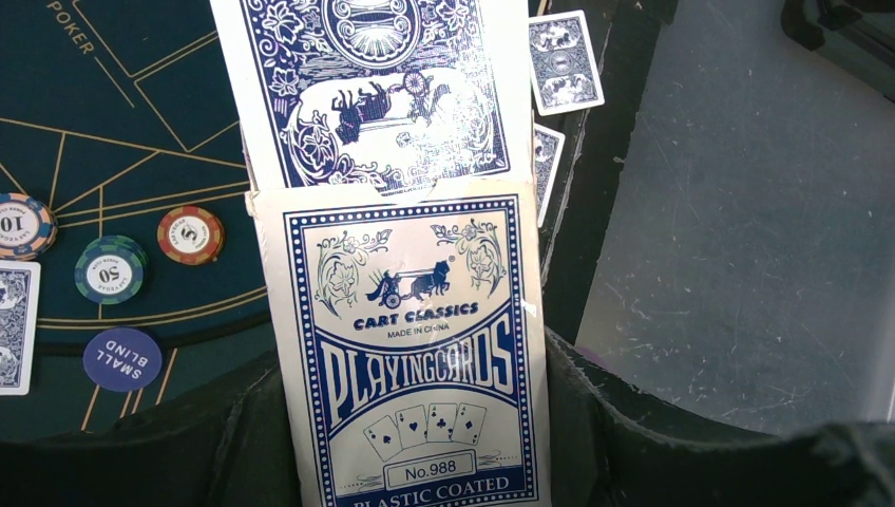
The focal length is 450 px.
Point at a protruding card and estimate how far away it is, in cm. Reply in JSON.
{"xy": [20, 274], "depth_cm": 29.7}
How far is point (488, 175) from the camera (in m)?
0.106
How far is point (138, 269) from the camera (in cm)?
30.3
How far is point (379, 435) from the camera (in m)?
0.064
